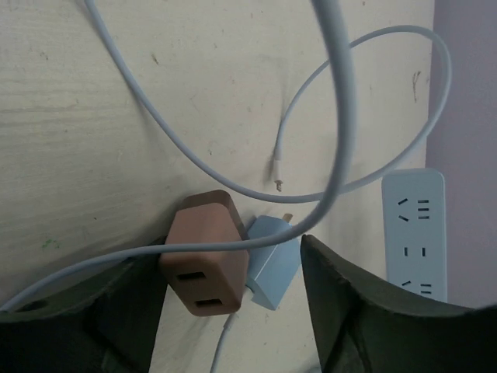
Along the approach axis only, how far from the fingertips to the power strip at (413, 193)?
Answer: 70 mm.
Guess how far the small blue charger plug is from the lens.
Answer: 177 mm.
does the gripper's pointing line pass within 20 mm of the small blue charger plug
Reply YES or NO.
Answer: NO.
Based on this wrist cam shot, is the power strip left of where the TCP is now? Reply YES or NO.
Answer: NO.
